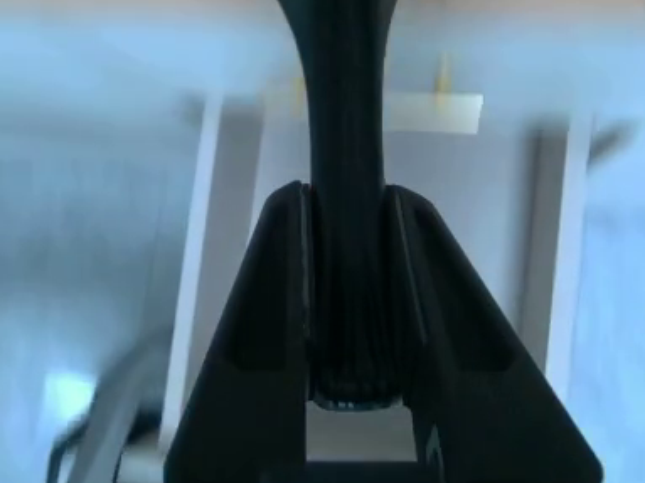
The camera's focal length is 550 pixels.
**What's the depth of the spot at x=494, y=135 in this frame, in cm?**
Roughly 60.1 cm.

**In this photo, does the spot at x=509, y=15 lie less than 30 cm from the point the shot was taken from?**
yes

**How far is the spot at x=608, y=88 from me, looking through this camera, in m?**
Somewhere near 0.339 m.

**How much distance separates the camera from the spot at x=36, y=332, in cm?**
The camera is 116.2 cm from the spot at x=36, y=332.

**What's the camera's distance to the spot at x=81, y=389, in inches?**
Roughly 45.3 in from the viewpoint.

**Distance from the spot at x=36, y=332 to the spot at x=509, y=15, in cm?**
Around 119.7 cm.

